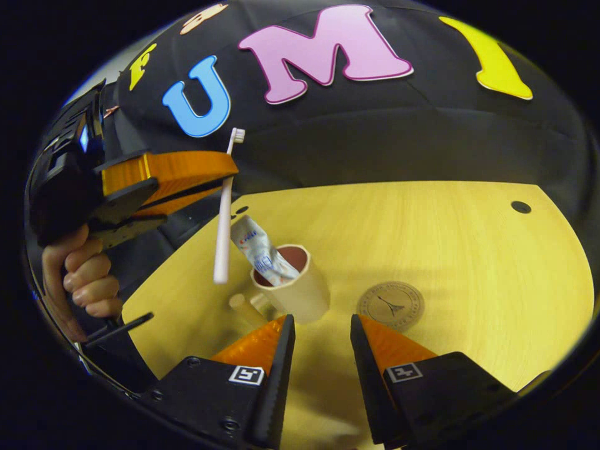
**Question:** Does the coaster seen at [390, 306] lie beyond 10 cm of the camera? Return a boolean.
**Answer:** True

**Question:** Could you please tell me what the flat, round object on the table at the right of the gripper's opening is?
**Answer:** A round coaster

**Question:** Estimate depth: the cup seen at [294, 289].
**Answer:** 20.2 cm

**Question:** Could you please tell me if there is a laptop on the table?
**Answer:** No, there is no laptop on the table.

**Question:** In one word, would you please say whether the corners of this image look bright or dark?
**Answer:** Dark

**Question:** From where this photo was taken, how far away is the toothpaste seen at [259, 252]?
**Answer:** 20.3 cm

